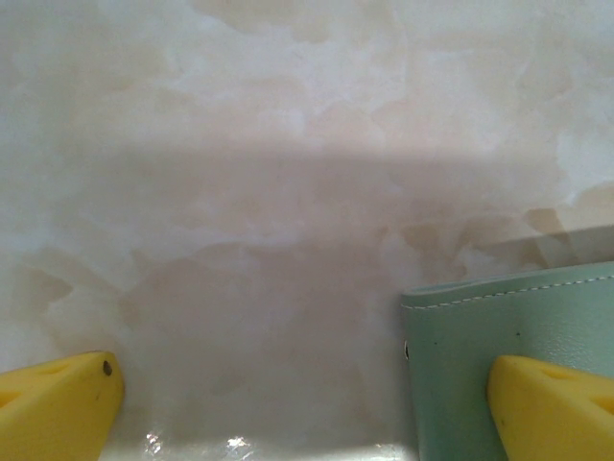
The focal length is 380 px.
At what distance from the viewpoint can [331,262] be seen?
99 millimetres

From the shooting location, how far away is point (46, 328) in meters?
0.092

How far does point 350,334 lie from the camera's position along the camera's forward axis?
0.328 feet

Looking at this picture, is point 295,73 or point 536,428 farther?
point 295,73

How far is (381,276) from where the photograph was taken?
10.1 cm

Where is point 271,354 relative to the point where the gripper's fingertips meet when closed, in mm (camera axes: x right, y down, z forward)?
(-8, -3, 4)

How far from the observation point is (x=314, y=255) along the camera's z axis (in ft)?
0.323

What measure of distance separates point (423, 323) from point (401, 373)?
0.019m

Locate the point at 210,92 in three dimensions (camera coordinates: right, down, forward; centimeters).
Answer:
(-2.3, -3.5, 9.5)

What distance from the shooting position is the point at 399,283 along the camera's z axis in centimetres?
10.1

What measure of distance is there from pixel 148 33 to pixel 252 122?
0.110ft

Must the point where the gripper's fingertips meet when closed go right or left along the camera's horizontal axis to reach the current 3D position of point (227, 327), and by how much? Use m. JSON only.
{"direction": "left", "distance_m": 0.019}

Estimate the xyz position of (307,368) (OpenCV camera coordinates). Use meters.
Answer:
(0.002, 0.035, 0.099)

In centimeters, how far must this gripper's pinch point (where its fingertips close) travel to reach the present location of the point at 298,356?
0.6

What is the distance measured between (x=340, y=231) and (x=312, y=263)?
1.1cm

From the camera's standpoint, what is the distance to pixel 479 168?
0.337 feet

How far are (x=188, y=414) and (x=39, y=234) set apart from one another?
0.058 m

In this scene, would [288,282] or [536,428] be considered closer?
[536,428]

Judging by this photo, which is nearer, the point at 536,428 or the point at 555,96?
the point at 536,428

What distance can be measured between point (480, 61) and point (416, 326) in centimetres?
7.3

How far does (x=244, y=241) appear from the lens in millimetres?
97

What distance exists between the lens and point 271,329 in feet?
0.321

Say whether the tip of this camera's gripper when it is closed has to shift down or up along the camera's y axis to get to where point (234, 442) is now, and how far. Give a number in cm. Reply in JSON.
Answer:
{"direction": "down", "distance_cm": 2.0}

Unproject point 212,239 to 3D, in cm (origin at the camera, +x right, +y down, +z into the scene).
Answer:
(-2.2, 0.1, 9.6)

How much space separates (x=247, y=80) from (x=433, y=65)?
0.050 m
